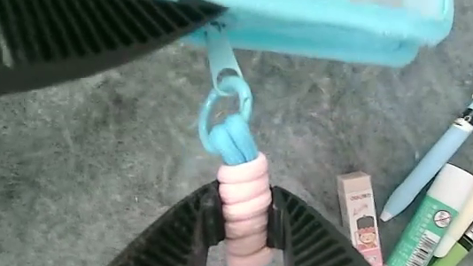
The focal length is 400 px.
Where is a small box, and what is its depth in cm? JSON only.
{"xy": [361, 215], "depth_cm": 22.5}
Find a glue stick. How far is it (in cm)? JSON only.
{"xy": [429, 233], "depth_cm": 22.9}
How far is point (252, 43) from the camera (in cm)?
16.4
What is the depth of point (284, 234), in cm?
11.6
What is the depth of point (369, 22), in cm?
16.0
